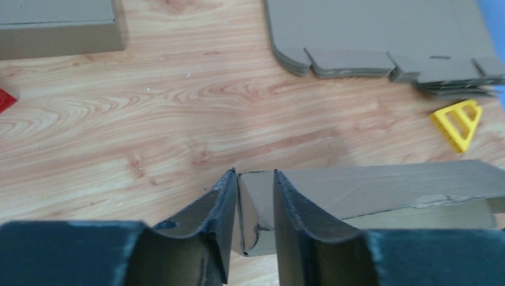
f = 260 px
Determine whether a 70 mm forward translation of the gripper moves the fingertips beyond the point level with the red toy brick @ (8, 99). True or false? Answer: False
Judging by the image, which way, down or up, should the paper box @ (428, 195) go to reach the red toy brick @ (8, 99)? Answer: Up
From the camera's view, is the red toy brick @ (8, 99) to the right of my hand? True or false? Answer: False
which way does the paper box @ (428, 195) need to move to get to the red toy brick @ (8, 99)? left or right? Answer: Left
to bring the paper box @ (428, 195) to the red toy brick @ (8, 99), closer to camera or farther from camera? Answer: Farther
